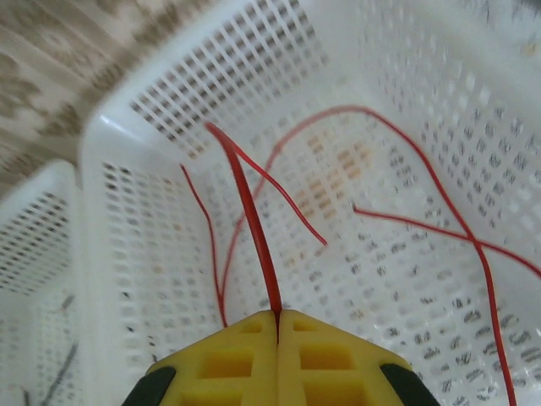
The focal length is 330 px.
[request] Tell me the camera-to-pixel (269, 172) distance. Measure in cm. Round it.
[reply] 30 cm
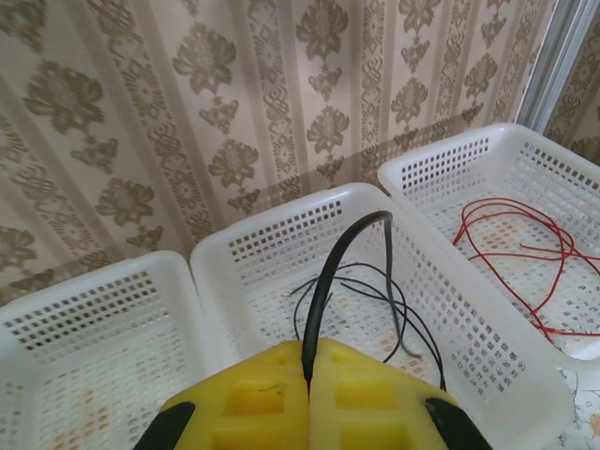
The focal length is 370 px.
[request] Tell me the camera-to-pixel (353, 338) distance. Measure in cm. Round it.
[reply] 46 cm
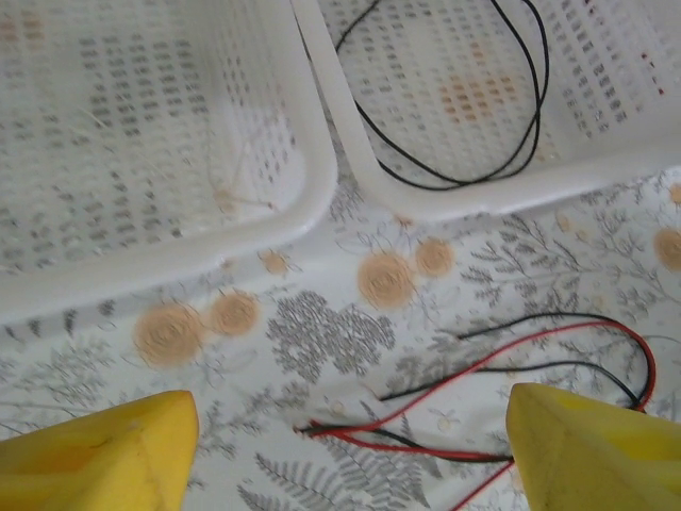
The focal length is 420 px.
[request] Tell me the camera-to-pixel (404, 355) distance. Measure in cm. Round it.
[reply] 28 cm
